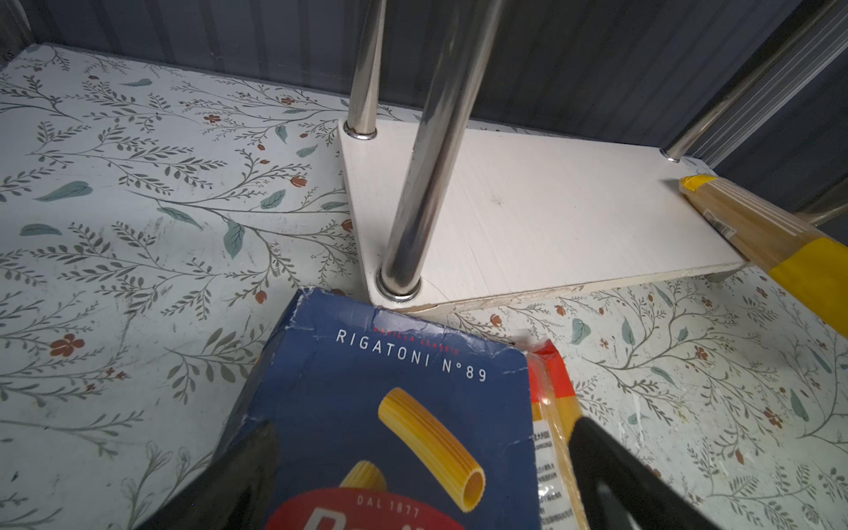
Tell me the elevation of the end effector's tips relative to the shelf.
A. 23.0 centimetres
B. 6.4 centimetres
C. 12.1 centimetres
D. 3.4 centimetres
C
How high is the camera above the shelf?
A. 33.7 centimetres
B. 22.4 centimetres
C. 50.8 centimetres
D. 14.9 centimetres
B
